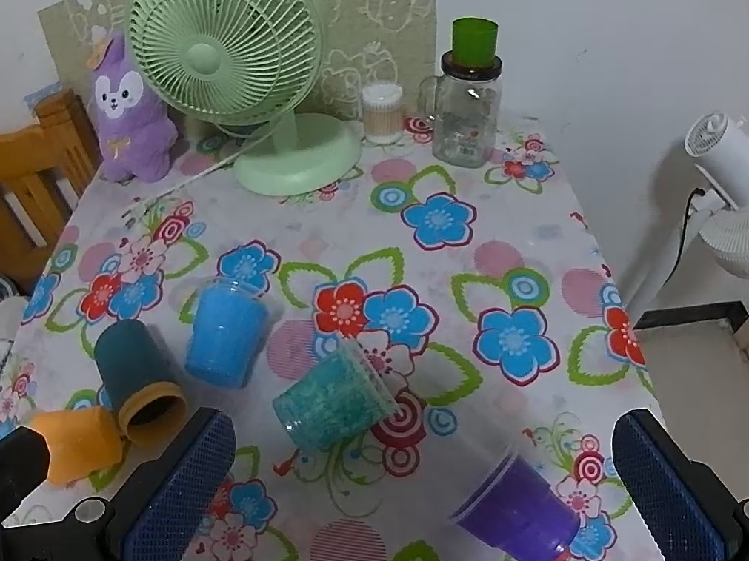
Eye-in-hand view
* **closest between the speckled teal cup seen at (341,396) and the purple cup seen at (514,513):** The purple cup.
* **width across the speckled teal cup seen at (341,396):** 2.3 in.
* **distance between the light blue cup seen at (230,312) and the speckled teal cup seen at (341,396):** 4.9 in.
